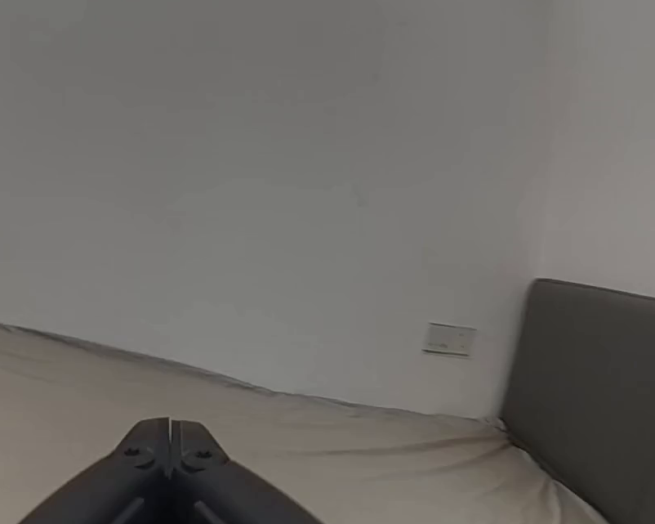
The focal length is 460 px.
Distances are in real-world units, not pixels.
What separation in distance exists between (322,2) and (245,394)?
1.29 m

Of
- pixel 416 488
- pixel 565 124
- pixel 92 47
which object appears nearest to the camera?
pixel 416 488

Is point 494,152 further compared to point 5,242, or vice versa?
point 494,152

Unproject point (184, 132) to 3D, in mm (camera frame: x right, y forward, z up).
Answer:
(-440, 1381, 411)

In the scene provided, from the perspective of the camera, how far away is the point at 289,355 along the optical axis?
148.9 cm

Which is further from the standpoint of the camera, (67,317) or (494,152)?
(494,152)

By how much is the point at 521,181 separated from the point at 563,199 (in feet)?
0.54

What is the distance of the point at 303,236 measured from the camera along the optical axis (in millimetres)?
1467

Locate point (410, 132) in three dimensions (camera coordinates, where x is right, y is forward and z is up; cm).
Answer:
(28.6, 150.1, 40.9)

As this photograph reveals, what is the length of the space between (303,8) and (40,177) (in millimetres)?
1064

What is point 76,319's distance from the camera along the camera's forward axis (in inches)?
53.92

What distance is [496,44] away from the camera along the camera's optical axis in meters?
1.54

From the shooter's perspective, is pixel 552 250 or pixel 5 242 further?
pixel 552 250

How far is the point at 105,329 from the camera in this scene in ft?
4.55

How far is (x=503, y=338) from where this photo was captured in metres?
1.60

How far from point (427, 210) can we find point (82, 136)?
1.16 meters

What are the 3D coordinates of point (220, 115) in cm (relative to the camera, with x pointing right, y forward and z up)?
(-32.1, 139.7, 46.3)

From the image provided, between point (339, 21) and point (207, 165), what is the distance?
663mm

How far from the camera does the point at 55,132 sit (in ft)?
4.29

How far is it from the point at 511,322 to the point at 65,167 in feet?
5.30

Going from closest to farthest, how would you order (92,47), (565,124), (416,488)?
(416,488), (92,47), (565,124)

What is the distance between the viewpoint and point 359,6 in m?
1.45

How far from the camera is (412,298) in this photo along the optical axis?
5.053 feet
